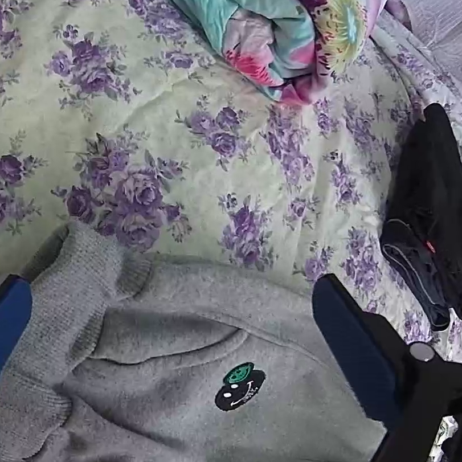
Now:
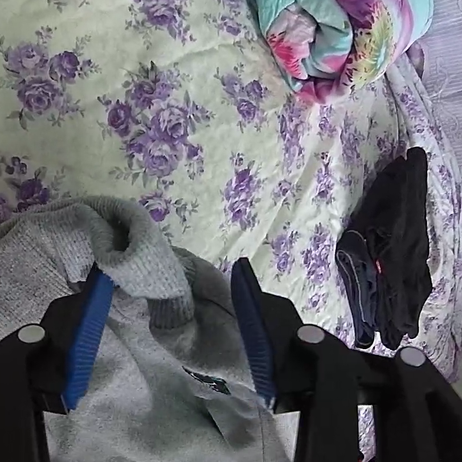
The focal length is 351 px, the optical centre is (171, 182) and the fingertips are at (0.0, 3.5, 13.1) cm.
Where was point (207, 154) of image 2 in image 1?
[190, 208]
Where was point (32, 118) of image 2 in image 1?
out of view
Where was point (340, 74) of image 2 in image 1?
[315, 65]
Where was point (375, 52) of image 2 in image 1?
[342, 26]
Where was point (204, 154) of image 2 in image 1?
[187, 210]
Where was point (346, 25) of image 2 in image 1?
[299, 10]
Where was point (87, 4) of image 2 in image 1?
[10, 99]
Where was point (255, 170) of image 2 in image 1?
[254, 204]
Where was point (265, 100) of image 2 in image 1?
[243, 124]
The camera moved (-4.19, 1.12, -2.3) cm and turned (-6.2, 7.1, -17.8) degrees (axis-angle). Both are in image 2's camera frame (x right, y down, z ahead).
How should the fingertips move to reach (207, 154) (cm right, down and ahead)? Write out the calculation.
Same point in image 1: (190, 208)
Lens distortion: small
Corrected for the turn = (190, 208) rotated by (6.2, -7.1, 17.8) degrees = (144, 168)
Parallax in x = 144 − 207 = -63 px
Pixels from centre = 144 − 171 = -27 px
Depth = (focal length × move right − pixels from centre × move ahead) / parallax = (351 × (-4.19) − (-27) × (-2.3)) / (-63) = (-1470.69 − 62.1) / (-63) = -1532.79 / (-63) = 24.3 cm
Right of the camera = (x − centre x) × depth / focal length = (207 − 171) × 24.3 / 351 = 2.5 cm
Down from the camera = (y − centre y) × depth / focal length = (154 − 182) × 24.3 / 351 = -1.9 cm
Offset = (right, down, depth) − fingertips = (2.5, -1.9, 24.3) − (0.0, 3.5, 13.1) = (2.5, -5.4, 11.2) cm
Is that point where the fingertips would close? no
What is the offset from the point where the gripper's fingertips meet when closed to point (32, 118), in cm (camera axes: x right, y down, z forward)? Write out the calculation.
Same point in image 1: out of view, so can't triangulate
Depth by eye ≈ 17.5 cm
Right of the camera ≈ -7.4 cm
Down from the camera ≈ -3.4 cm
Offset = (right, down, depth) − fingertips = (-7.4, -3.4, 17.5) − (0.0, 3.5, 13.1) = (-7.4, -6.9, 4.4) cm
Is that point where the fingertips would close? no
